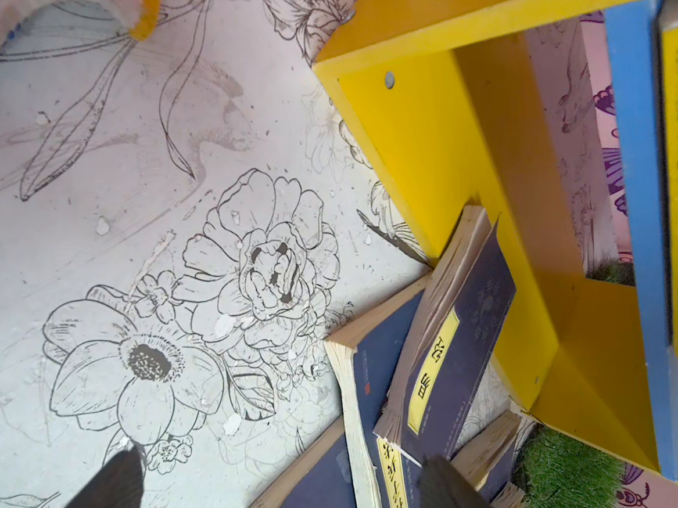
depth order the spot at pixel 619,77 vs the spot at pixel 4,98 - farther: the spot at pixel 619,77
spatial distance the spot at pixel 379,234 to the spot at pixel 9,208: 21.7 cm
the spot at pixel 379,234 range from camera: 28.7 cm
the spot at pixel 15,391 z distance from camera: 13.8 cm
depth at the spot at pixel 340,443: 27.2 cm
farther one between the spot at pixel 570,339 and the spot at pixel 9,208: the spot at pixel 570,339
